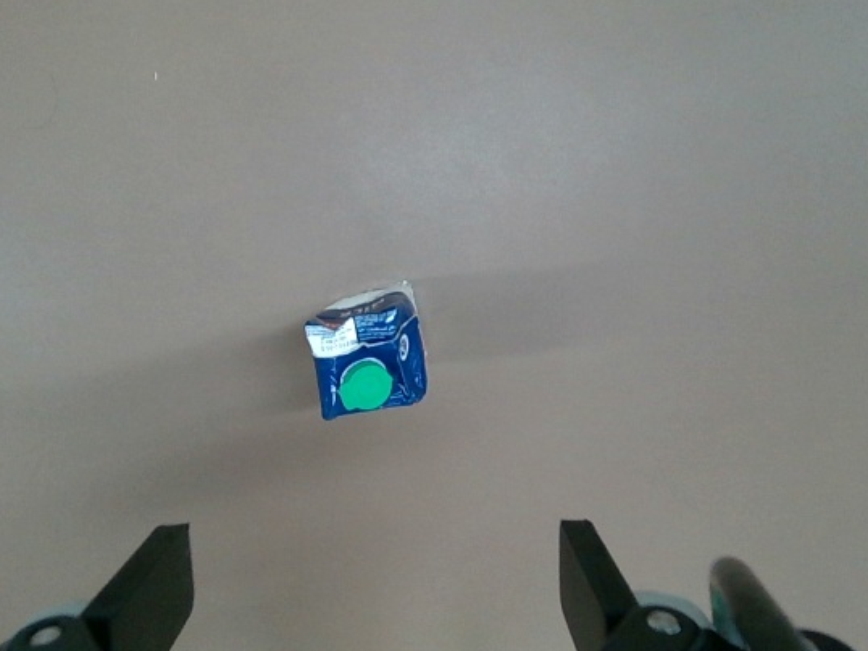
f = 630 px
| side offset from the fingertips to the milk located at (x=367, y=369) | 2 cm left |
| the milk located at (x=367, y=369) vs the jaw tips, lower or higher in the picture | higher |
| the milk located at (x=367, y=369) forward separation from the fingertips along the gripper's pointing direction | 24 cm |
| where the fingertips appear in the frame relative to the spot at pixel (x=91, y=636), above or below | above |
